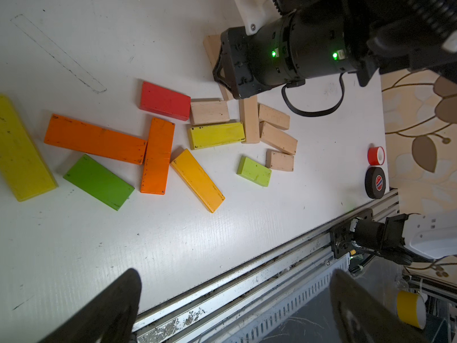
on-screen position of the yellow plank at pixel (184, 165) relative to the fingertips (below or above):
above
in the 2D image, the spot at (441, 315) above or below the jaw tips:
below
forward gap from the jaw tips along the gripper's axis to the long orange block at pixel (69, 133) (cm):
12.7
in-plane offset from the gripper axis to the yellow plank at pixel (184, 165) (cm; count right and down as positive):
-6.8, 2.0
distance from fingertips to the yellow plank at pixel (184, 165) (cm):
18.3
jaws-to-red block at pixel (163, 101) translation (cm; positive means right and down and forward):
-9.1, -5.2, 19.1
